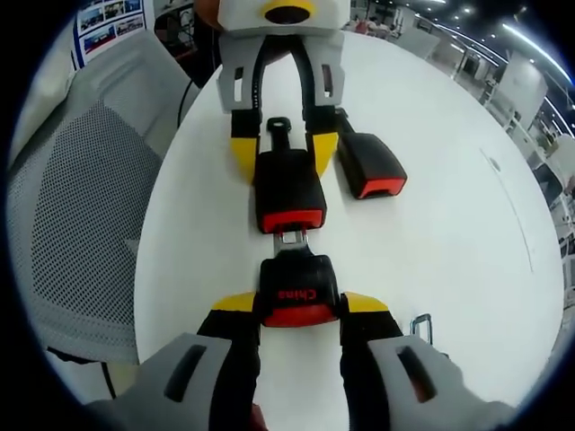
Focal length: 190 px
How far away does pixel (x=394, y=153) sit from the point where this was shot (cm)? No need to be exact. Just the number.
21
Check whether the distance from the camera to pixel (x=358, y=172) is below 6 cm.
No.
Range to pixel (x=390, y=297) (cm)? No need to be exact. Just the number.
13
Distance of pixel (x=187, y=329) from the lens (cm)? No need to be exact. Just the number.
11
